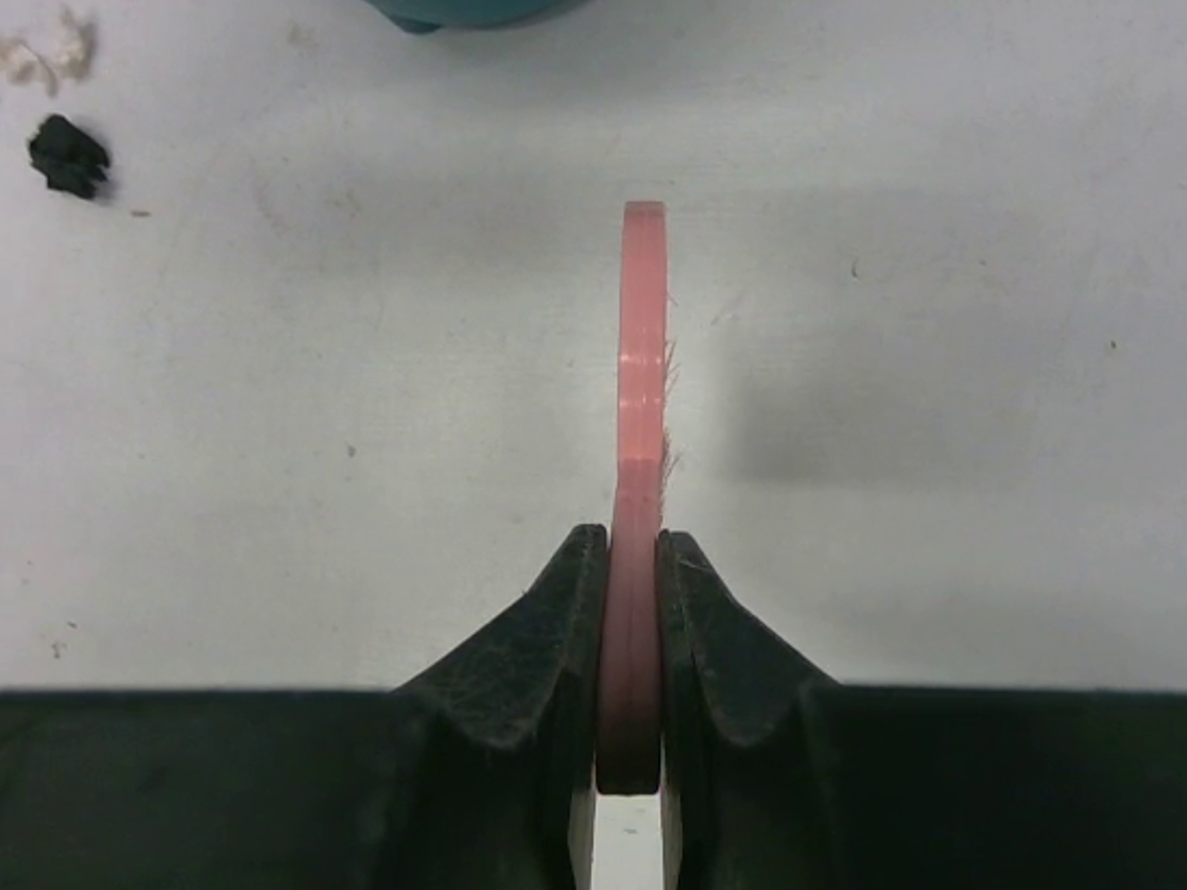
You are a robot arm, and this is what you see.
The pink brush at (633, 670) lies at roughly 11.5 centimeters from the camera.
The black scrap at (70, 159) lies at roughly 45.1 centimeters from the camera.
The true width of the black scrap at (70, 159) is 4.0 centimeters.
